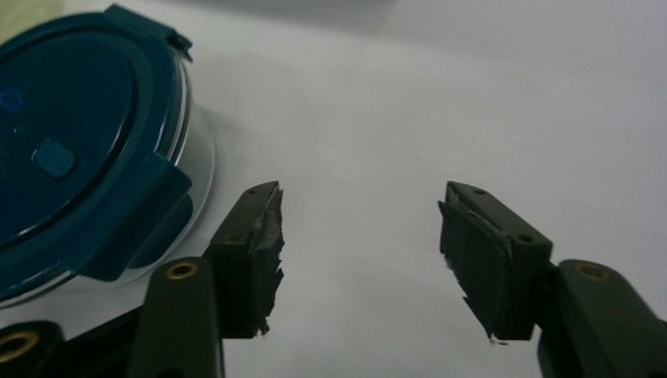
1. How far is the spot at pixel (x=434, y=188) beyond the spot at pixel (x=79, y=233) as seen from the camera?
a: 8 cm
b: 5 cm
b: 5 cm
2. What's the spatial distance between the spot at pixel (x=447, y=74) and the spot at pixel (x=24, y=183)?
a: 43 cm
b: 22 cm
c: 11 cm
b: 22 cm
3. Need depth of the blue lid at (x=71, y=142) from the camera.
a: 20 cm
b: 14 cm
b: 14 cm
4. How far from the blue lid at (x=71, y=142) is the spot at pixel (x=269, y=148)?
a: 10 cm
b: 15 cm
a: 10 cm
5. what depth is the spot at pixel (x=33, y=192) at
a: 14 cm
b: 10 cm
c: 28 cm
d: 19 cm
a: 14 cm
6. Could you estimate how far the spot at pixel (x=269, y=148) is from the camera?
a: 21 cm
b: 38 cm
a: 21 cm
